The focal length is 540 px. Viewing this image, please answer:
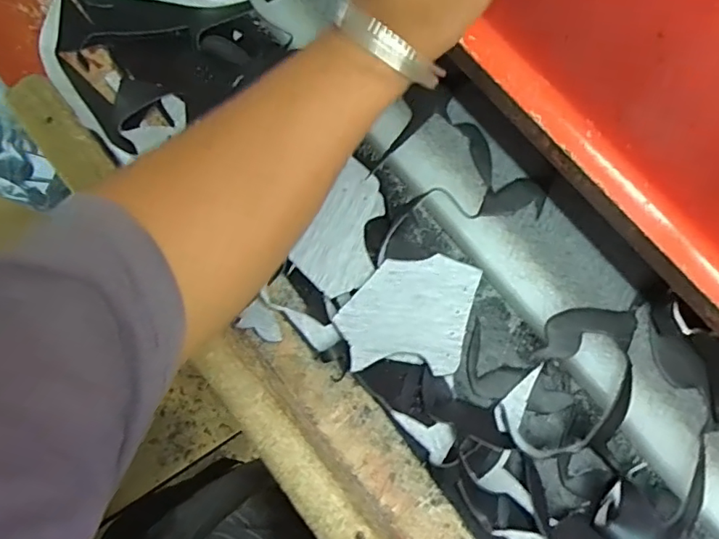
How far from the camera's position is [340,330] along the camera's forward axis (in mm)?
427

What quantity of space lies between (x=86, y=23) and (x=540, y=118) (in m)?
0.444

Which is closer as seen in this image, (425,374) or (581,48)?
(581,48)

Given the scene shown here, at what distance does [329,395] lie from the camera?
435 mm

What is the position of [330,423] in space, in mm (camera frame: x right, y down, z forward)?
(-23, 122, 428)

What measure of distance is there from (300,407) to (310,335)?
0.186 ft

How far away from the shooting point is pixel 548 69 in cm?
39.3

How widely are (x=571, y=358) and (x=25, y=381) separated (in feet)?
1.209

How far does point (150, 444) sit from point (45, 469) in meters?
1.156

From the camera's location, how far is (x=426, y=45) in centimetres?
25.2

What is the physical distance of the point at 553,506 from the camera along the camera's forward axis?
429 mm

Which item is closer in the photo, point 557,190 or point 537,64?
point 537,64

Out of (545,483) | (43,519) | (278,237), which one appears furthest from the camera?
(545,483)

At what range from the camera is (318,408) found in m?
0.431

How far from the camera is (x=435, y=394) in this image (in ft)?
1.449

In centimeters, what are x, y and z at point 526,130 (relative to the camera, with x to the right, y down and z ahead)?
(12.6, -10.5, 41.0)

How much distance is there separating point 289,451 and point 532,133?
0.967 feet

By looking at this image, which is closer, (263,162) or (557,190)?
(263,162)

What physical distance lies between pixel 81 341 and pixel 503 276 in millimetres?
331

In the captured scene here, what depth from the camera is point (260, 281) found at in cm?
28.1

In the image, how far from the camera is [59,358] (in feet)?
0.643

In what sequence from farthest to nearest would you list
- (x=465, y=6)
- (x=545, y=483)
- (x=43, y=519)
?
(x=545, y=483) > (x=465, y=6) > (x=43, y=519)

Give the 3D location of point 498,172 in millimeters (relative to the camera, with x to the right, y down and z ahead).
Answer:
(118, -82, 459)
